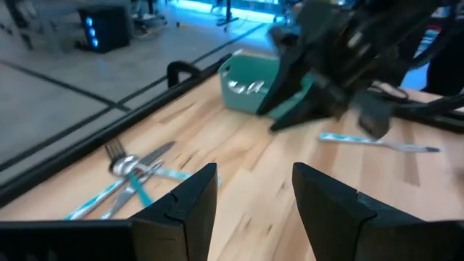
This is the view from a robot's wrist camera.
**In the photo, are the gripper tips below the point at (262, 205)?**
no

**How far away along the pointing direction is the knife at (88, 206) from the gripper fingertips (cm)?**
about 14.8 centimetres

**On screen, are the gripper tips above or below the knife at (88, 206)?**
above

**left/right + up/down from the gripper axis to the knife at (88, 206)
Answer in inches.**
left by 7.7 inches, then down by 5.3 inches

